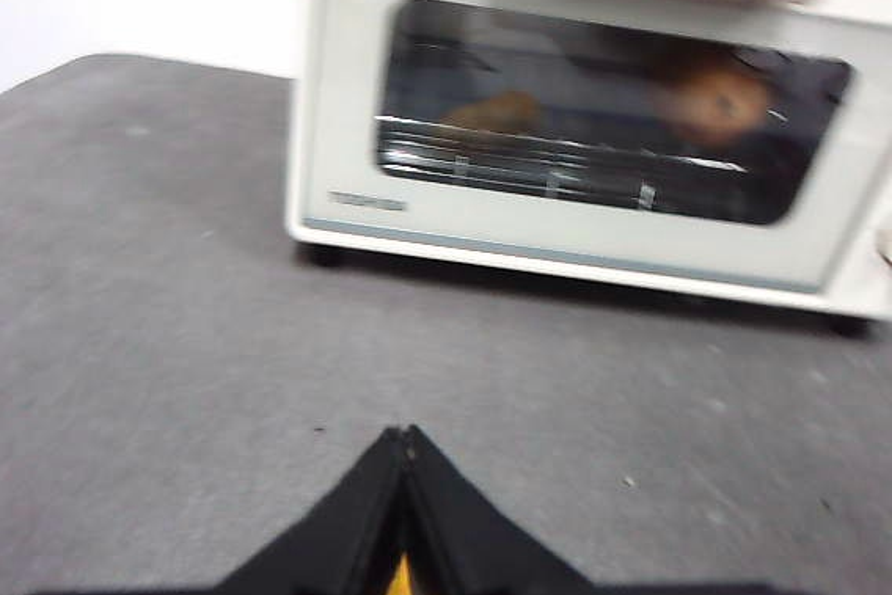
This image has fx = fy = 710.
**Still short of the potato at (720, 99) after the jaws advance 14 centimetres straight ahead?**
yes

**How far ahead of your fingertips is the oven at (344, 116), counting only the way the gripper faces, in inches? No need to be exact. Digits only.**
10

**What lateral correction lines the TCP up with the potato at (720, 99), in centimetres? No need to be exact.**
right by 15

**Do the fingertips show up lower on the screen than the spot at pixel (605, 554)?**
no

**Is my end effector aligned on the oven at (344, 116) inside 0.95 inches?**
no

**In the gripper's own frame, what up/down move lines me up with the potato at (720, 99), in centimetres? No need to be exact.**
up by 4

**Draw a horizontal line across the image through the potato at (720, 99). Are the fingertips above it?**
no

